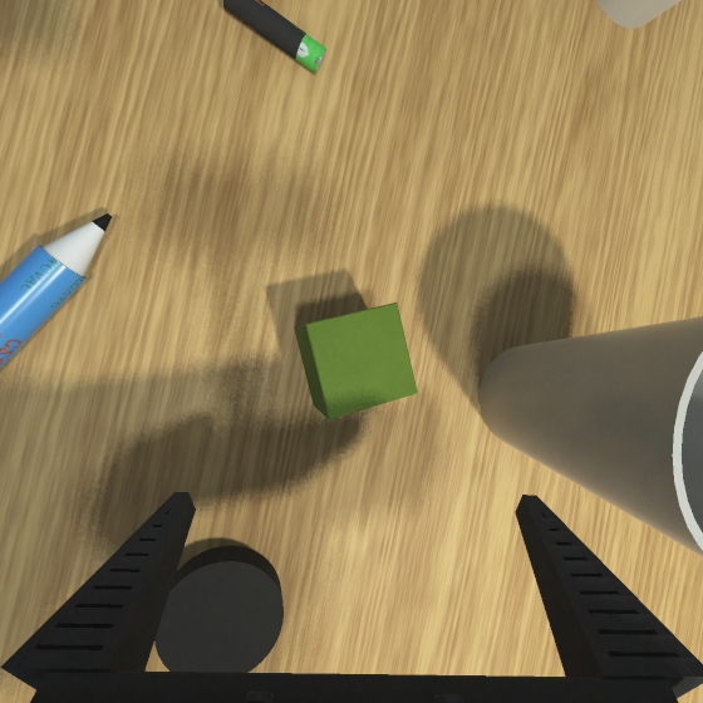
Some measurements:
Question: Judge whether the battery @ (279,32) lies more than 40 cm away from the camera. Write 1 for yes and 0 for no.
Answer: 0

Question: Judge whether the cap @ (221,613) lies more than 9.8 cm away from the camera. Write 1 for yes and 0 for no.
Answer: 1

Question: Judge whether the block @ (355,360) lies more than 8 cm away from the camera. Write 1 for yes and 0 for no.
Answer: 1

